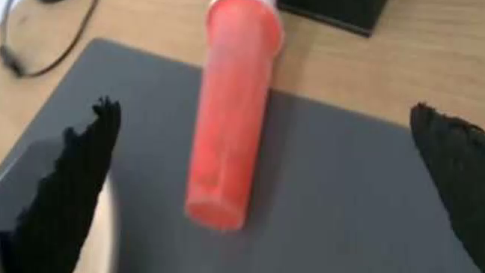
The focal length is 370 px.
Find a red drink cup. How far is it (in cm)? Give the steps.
Position in the image: (245, 32)
Opposite edges: (199, 99), (264, 106)
Size in pixels = sqrt((264 - 199)**2 + (106 - 99)**2) = 65 px
Actual size ~ 6.5 cm
Depth = focal length * actual size / size in pixels = 370 * 6.5 / 65 = 37.0 cm
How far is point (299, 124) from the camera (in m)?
0.40
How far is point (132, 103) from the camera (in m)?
0.48
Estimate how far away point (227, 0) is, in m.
0.39
